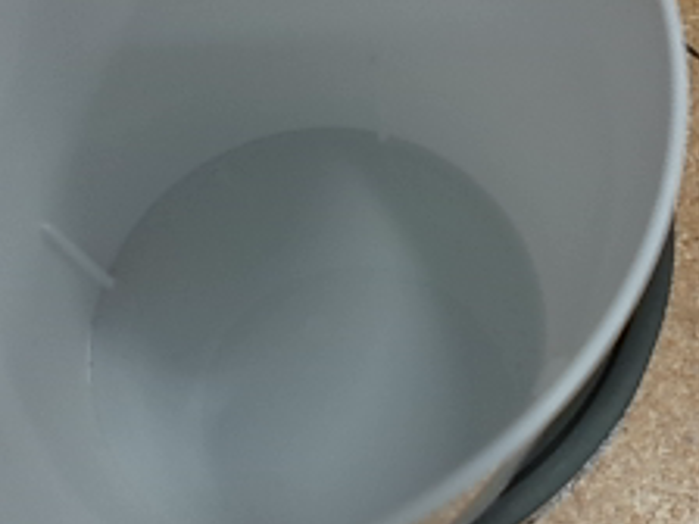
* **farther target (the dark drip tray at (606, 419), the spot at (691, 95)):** spot at (691, 95)
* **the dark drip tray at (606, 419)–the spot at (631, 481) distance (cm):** 3
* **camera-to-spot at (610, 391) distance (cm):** 14
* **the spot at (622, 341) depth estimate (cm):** 15
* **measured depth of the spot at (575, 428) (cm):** 14
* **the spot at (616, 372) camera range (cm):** 14
